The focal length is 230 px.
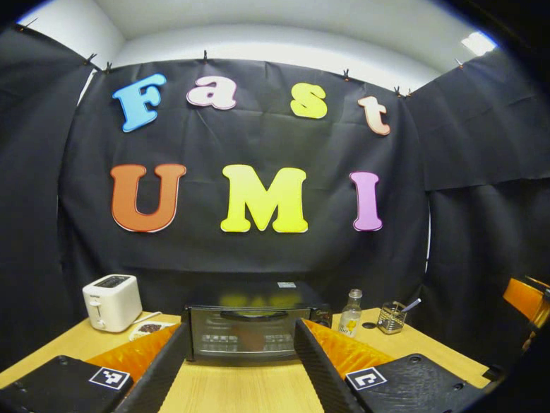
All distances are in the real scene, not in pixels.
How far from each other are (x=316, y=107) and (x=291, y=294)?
3.195 ft

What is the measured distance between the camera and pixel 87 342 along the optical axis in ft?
1.134

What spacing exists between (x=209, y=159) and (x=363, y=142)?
2.363 feet

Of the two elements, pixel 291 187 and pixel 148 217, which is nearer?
pixel 148 217

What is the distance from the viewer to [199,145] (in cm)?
86.0

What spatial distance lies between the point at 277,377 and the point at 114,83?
1.465 m

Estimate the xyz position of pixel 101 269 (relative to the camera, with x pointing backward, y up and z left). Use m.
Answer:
(-0.680, -0.274, 0.697)

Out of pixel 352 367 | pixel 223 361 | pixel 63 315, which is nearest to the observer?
pixel 352 367

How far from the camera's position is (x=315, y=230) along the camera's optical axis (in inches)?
35.64

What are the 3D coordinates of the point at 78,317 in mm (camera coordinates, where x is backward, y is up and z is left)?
(-586, -541, 852)

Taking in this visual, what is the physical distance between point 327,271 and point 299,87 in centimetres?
101.7

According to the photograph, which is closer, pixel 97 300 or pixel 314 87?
pixel 97 300

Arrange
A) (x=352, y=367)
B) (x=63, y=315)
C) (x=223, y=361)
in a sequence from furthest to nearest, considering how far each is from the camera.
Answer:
(x=63, y=315) → (x=223, y=361) → (x=352, y=367)

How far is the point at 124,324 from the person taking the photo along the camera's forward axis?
0.475 metres

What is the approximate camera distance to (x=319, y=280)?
87.2cm

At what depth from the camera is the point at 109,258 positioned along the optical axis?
69.5 centimetres

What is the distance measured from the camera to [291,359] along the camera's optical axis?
43.4 centimetres

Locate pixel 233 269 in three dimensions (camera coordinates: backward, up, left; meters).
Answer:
(-0.810, -0.267, 0.154)

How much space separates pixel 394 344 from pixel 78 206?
1.277 m

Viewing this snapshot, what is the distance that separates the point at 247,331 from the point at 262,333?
0.036 m

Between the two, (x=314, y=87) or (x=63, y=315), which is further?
(x=314, y=87)

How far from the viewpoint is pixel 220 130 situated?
35.03 inches

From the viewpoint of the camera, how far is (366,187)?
0.959 m
